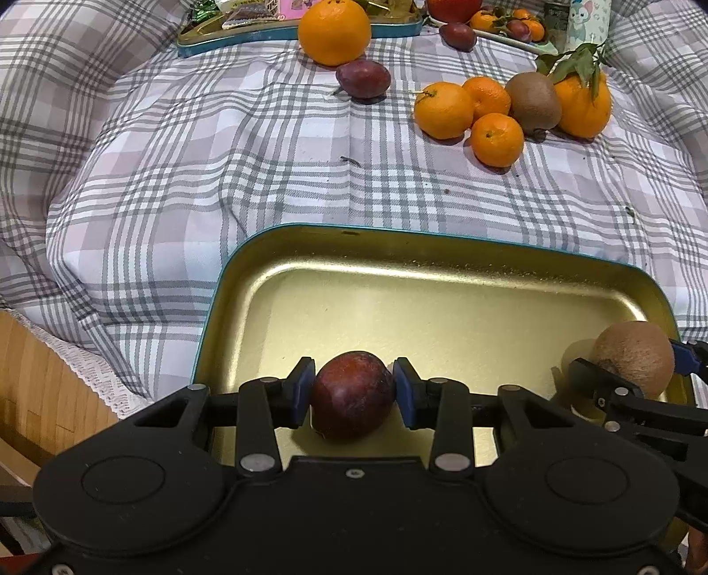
Question: Can the camera see the dark red plum right now?
Answer: Yes

Question: ok so the surface at <368, 381> and the gold tray seen at <443, 283>, which one is further away from the camera in this shot
Not visible? Then just say "none".
Answer: The gold tray seen at <443, 283>

Question: Give the pixel coordinates of the held kiwi. Not visible? Then just say "none".
Answer: <634, 358>

